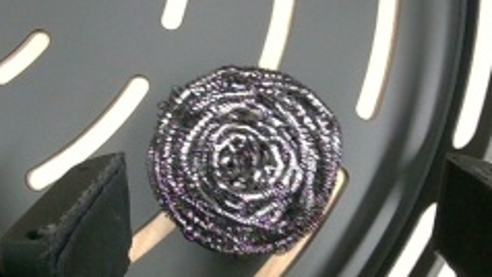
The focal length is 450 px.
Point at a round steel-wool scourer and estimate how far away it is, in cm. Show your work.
Location: (244, 147)
Endpoints: (217, 251), (269, 70)
Span in the image = √((269 − 217)² + (251 − 70)²) = 188 px
Real span ≈ 5.6 cm
Depth = focal length × real span / span in the image = 450 × 5.6 / 188 = 13.4 cm
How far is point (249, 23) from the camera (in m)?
0.172
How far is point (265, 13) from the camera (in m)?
0.172
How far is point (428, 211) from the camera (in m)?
0.167
